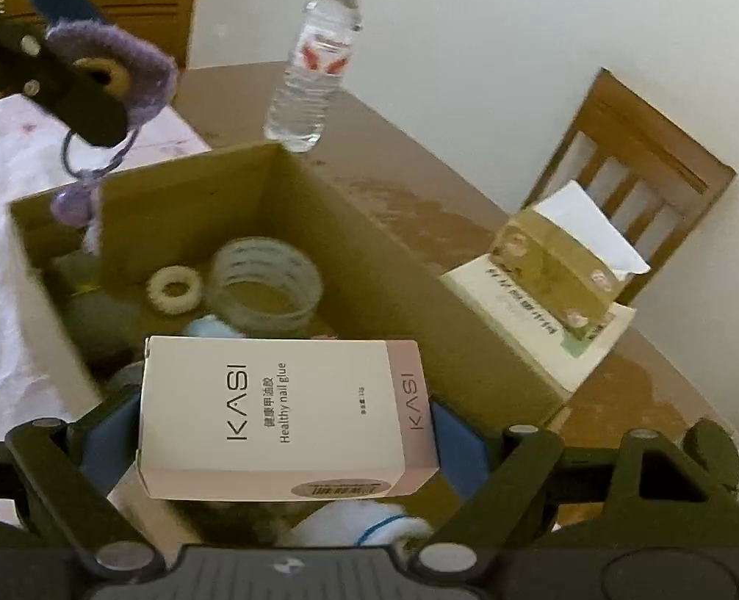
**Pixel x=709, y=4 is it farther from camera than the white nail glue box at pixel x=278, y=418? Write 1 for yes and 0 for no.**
1

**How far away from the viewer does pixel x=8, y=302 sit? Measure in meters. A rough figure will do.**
That's 0.33 meters.

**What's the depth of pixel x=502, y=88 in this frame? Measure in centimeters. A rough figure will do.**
Its depth is about 128 centimeters.

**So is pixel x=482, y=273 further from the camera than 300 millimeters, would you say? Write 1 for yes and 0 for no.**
1

